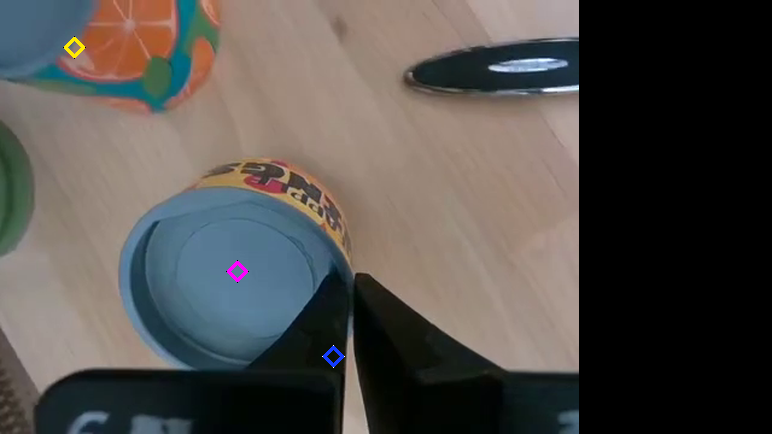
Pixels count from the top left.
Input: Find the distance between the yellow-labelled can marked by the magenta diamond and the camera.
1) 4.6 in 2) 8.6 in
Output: 1)
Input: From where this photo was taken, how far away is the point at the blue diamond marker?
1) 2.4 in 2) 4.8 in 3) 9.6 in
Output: 1)
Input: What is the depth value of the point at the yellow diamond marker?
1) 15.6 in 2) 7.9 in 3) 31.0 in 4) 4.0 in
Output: 4)
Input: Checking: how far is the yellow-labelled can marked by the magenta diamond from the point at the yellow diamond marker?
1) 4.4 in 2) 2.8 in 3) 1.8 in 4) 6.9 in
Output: 2)
